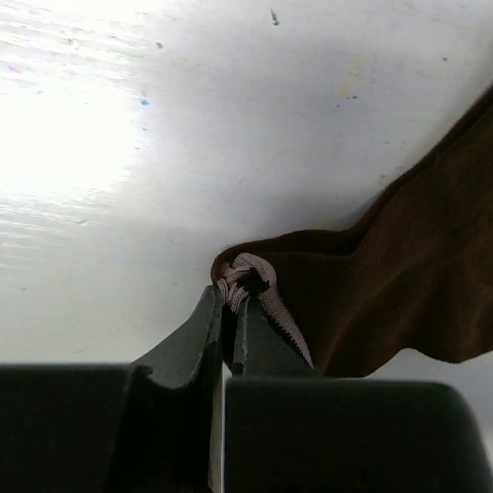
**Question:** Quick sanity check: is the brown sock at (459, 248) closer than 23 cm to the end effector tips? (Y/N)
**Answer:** Y

